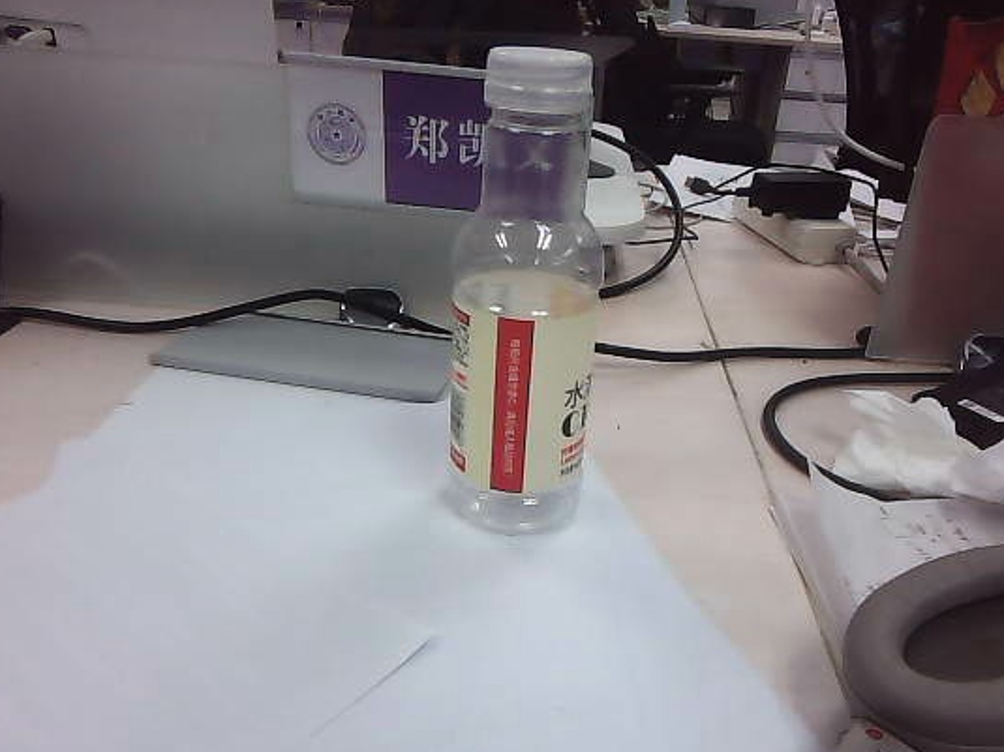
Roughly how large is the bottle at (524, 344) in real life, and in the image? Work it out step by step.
Actual size ≈ 20.0 cm
Edges: (517, 532), (536, 50)
Size in pixels = √((536 − 517)² + (532 − 50)²) = 482 px
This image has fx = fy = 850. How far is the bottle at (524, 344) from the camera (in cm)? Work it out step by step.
Distance = focal length × actual size / size in pixels = 850 × 20.0 / 482 = 35.3 cm
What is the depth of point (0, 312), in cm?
57.1
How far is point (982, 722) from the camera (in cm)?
25.0
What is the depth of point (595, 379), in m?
0.545
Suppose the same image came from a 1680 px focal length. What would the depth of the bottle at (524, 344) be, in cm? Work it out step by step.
Distance = focal length × actual size / size in pixels = 1680 × 20.0 / 482 = 69.7 cm
